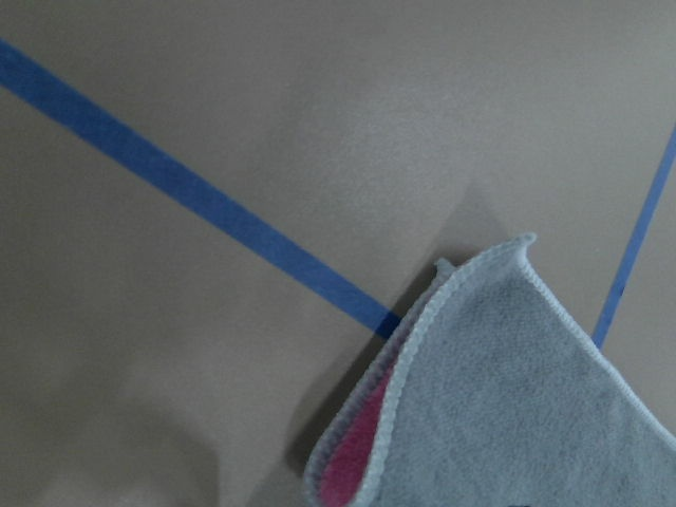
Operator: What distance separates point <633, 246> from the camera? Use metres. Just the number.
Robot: 0.255
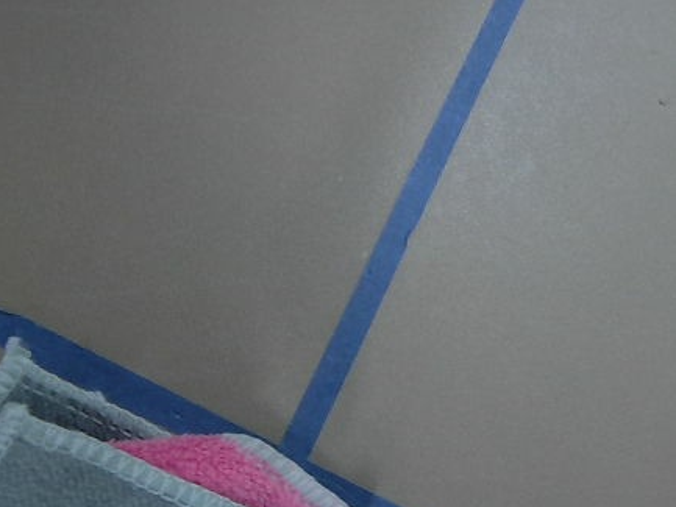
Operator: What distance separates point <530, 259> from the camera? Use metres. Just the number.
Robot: 0.258
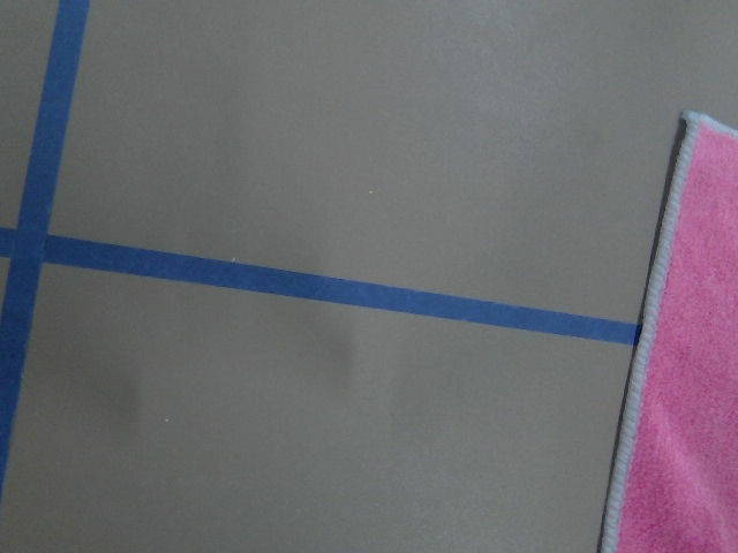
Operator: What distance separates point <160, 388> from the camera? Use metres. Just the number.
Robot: 0.202
